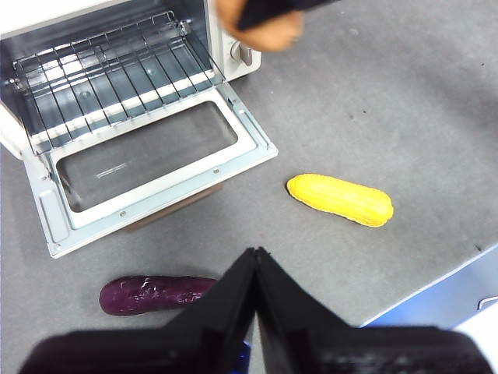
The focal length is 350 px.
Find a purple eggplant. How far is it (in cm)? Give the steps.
Pixel: (152, 294)
Opposite edges: (157, 276), (159, 310)
Span in the image = sqrt((159 - 157)**2 + (310 - 276)**2) = 34 px
Real span ~ 3.6 cm
Distance from the camera = focal length * real span / span in the image = 350 * 3.6 / 34 = 37.1 cm
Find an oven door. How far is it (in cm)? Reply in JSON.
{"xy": [148, 152], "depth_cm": 51.6}
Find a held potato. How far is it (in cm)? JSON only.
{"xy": [264, 26], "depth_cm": 24.6}
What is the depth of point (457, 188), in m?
0.50
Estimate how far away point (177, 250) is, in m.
0.45
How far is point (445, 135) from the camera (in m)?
0.54
